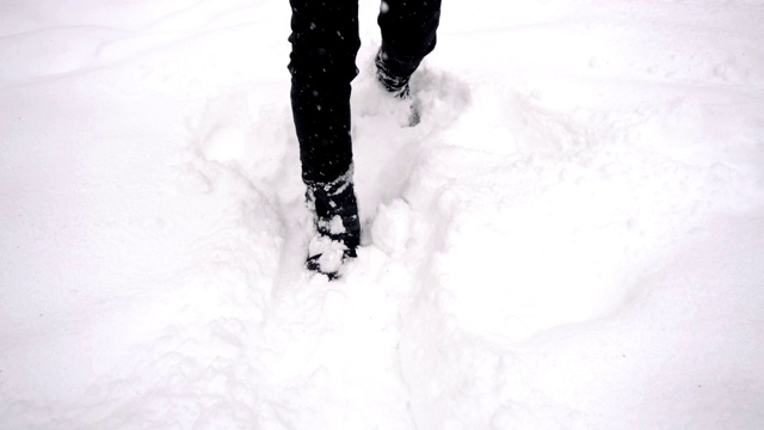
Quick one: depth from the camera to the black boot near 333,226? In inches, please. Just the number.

41.7

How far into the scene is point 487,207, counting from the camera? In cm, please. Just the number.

103.3

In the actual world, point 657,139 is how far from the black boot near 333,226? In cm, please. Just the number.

68.1

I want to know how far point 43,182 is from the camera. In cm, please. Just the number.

107.8

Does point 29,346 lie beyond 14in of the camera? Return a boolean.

true

